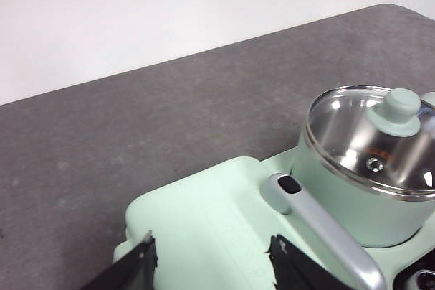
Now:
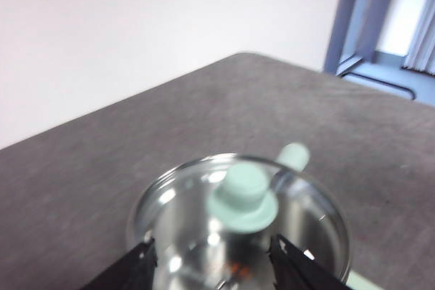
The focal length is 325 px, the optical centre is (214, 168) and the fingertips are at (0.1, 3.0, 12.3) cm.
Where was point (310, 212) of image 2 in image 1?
out of view
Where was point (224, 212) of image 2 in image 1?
[378, 120]
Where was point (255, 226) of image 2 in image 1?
[401, 133]
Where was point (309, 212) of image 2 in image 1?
out of view
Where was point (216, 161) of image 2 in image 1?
[372, 89]
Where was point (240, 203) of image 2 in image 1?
[395, 115]
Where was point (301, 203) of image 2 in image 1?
[431, 133]
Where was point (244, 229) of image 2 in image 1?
[392, 133]
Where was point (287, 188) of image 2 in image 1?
[425, 119]
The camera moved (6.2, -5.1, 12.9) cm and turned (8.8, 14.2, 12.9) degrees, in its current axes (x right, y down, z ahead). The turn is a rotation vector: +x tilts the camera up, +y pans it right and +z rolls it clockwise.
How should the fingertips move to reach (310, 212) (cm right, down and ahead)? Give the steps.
Same point in image 1: out of view, so can't triangulate
Depth: about 26.3 cm
Right of the camera = (x - centre x) * depth / focal length = (310 - 214) * 26.3 / 325 = 7.8 cm
Down from the camera = (y - centre y) * depth / focal length = (212 - 168) * 26.3 / 325 = 3.6 cm
From the fingertips = (right, down, depth) - fingertips = (7.8, 3.6, 26.3) - (0.1, 3.0, 12.3) = (7.7, 0.6, 14.0) cm
Is that point where the fingertips would close? no
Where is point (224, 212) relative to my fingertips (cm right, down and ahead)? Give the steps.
Same point in image 1: (378, 120)
Lens distortion: small
Corrected for the turn = (378, 120) rotated by (-8.8, -14.2, -12.9) degrees = (277, 149)
Shift in y = 149 - 212 = -63 px
Pixels from centre = 149 - 168 = -19 px
Depth = (focal length * move down - pixels from centre * move ahead) / shift = (325 * (-5.1) - (-19) * 12.9) / (-63) = (-1657.5 - (-245.1)) / (-63) = -1412.4 / (-63) = 22.4 cm
Right of the camera = (x - centre x) * depth / focal length = (224 - 214) * 22.4 / 325 = 0.7 cm
Down from the camera = (y - centre y) * depth / focal length = (212 - 168) * 22.4 / 325 = 3.0 cm
From the fingertips = (right, down, depth) - fingertips = (0.7, 3.0, 22.4) - (0.1, 3.0, 12.3) = (0.6, 0.0, 10.1) cm
Is that point where the fingertips would close? no
